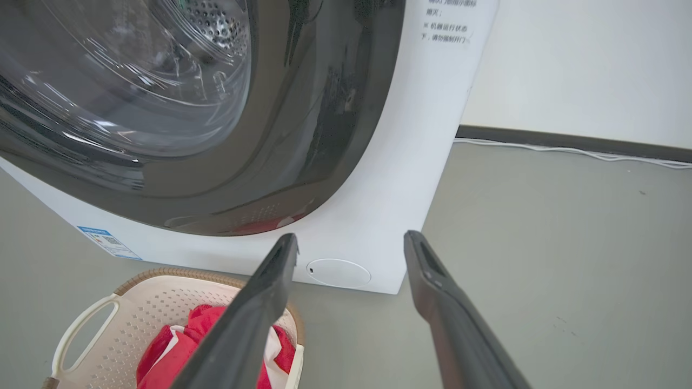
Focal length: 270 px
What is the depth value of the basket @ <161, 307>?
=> 40.4 cm
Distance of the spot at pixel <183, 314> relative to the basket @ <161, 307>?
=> 3.4 cm
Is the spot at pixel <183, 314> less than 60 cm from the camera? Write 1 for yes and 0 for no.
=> 1
